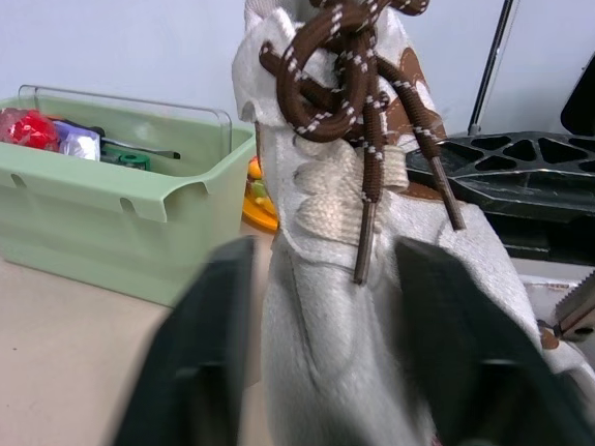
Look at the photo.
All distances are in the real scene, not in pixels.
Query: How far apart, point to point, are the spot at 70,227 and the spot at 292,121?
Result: 32.0 centimetres
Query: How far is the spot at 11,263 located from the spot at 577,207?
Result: 47.2 centimetres
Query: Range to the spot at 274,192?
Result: 10.6 centimetres
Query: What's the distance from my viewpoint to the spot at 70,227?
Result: 34.6 centimetres
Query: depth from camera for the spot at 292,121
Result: 9.2 centimetres
